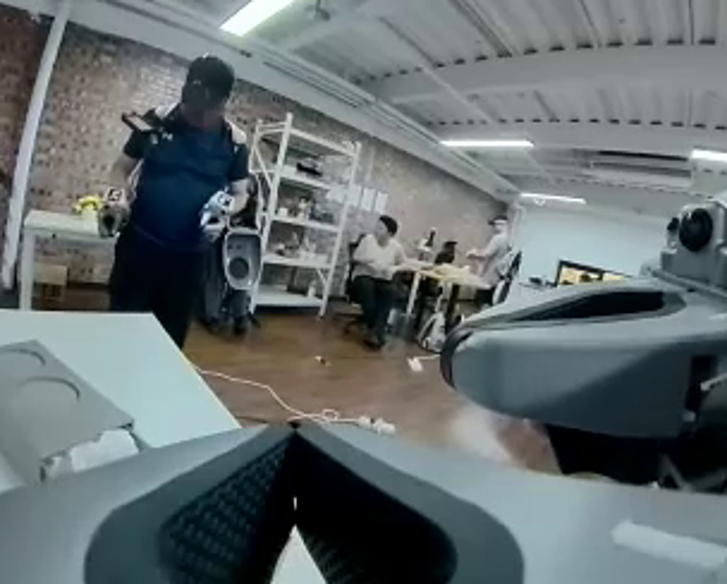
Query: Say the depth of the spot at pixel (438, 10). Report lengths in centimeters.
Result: about 242.3 centimeters
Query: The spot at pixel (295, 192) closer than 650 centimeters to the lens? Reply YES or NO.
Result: YES
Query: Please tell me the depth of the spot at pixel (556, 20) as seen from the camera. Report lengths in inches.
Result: about 88.1 inches
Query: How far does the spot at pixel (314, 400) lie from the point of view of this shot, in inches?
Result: about 85.5 inches
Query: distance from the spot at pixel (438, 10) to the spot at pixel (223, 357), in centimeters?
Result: about 315.2 centimeters
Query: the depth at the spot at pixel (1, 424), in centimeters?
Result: about 25.5 centimeters
